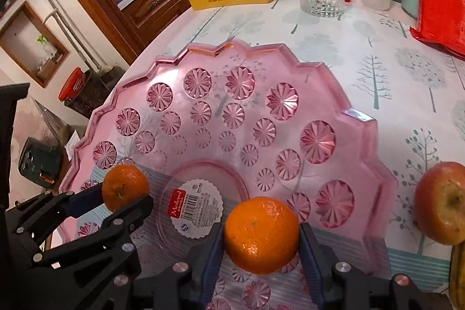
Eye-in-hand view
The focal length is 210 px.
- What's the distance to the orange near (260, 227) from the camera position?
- 10.2 centimeters
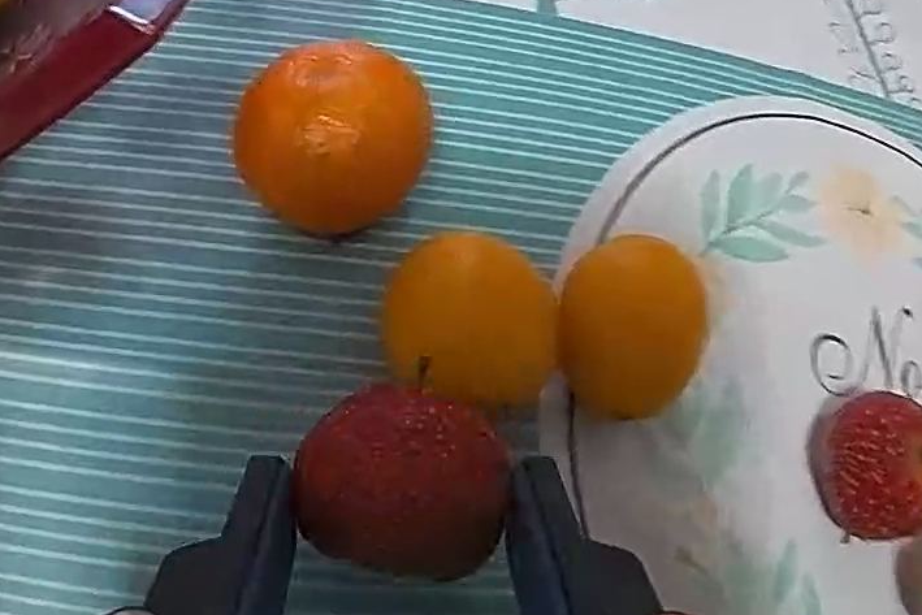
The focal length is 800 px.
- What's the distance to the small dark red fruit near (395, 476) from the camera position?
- 11.1 centimeters
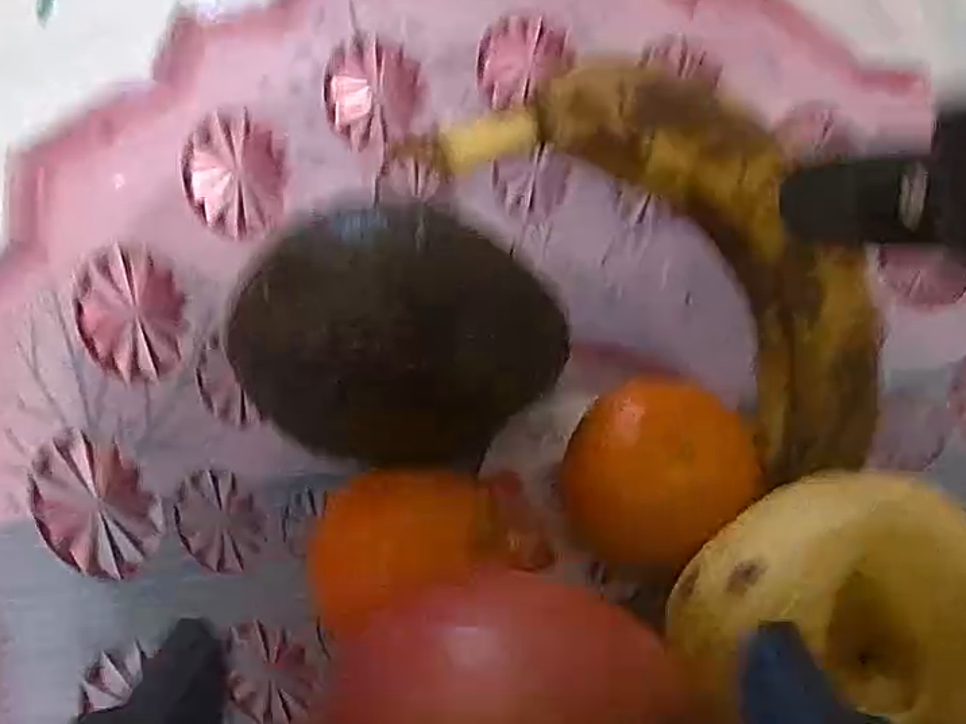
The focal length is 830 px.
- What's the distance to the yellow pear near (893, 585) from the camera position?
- 13.6 centimeters
